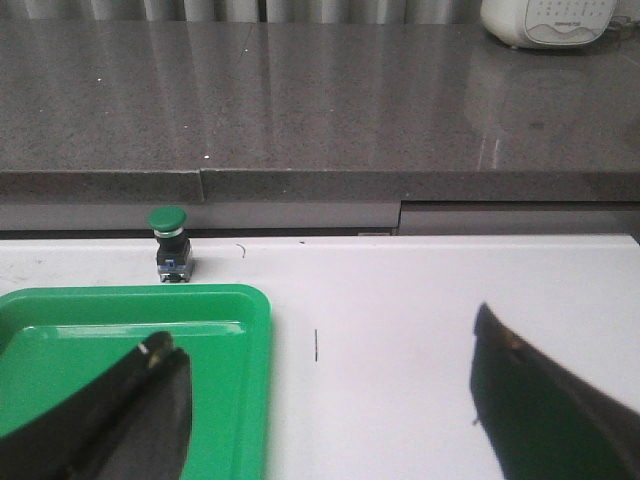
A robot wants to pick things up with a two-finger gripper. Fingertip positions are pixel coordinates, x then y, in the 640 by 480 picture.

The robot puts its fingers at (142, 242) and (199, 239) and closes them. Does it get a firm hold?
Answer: Yes

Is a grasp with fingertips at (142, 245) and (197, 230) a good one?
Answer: Yes

